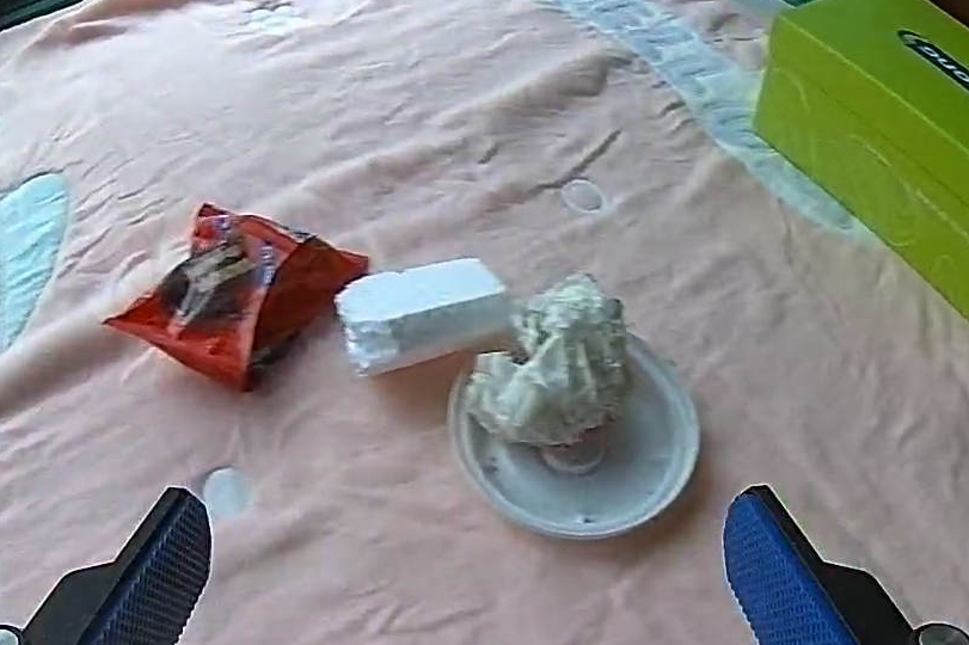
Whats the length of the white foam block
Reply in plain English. The estimate for the length of the white foam block is 6.1 cm.
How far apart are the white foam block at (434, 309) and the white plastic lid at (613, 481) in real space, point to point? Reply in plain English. The distance of the white foam block at (434, 309) from the white plastic lid at (613, 481) is about 9.5 cm.
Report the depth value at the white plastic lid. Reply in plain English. The distance between the lens and the white plastic lid is 27.2 cm.
